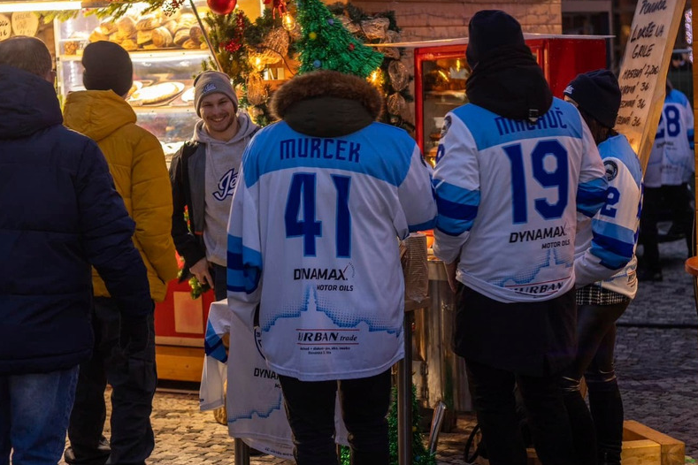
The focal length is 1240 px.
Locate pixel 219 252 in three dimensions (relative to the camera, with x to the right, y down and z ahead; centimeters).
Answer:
(-64, 10, 609)

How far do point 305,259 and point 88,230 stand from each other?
787 millimetres

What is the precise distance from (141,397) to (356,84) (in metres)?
1.57

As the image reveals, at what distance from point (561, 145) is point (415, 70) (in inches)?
160

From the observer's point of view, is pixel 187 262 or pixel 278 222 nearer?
pixel 278 222

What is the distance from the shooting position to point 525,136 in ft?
15.2

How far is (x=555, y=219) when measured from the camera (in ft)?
15.3

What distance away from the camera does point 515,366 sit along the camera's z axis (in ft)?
15.2

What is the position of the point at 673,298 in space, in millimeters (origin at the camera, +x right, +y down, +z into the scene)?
(2717, 551, 10349)

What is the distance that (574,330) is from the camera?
484 centimetres

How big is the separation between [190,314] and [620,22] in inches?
554

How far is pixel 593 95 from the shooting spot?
5.13m

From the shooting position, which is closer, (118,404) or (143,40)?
(118,404)

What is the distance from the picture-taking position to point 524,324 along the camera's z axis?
15.2 ft

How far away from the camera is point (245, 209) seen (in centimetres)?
440

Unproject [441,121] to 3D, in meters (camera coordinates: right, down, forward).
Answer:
(0.65, -0.78, 8.67)

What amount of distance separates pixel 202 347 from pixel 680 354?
10.6 ft

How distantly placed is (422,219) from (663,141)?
7635 mm

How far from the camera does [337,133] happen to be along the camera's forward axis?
4.34 meters

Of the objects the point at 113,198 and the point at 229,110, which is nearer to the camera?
the point at 113,198

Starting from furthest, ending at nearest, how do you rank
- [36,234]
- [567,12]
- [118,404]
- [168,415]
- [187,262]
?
[567,12] → [168,415] → [187,262] → [118,404] → [36,234]

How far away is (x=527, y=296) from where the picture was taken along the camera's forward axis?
4619 millimetres

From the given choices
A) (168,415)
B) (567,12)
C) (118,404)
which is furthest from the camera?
(567,12)
